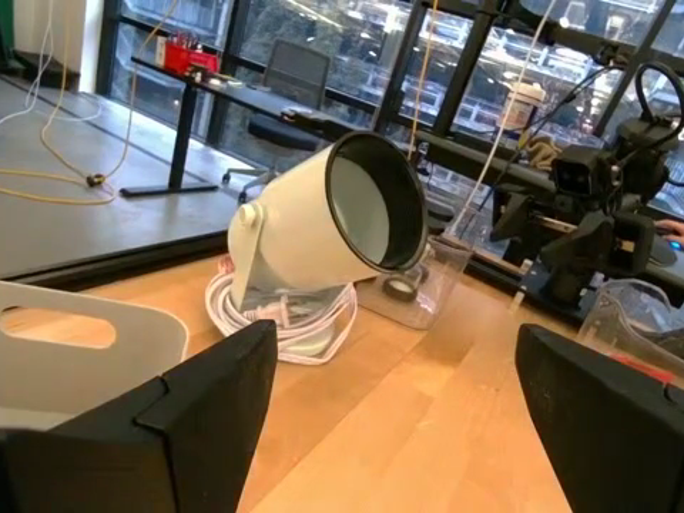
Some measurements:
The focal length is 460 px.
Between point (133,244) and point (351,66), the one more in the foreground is point (133,244).
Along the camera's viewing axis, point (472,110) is 56 in out.
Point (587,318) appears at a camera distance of 26 in.
